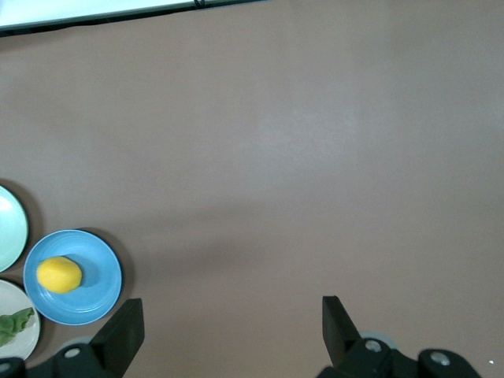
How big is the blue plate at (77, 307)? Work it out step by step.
Physical size: about 19.9 cm
Edges: (24, 277), (121, 277)
Size in the image = 121 - 24 = 97 px
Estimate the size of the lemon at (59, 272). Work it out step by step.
Physical size: about 7.1 cm
Edges: (59, 256), (59, 293)
Size in the image = 293 - 256 = 37 px
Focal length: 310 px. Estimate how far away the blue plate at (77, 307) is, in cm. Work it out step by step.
Depth = focal length * physical size / size in the image = 310 * 19.9 / 97 = 63.6 cm
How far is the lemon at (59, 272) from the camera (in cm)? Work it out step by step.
Depth = focal length * physical size / size in the image = 310 * 7.1 / 37 = 59.5 cm
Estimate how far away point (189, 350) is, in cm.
64.9
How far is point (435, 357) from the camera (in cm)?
9.6
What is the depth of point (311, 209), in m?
0.625
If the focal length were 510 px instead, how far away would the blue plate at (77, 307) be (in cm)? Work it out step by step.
Depth = focal length * physical size / size in the image = 510 * 19.9 / 97 = 104.6 cm
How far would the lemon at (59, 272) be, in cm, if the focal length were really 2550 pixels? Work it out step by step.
Depth = focal length * physical size / size in the image = 2550 * 7.1 / 37 = 489.3 cm
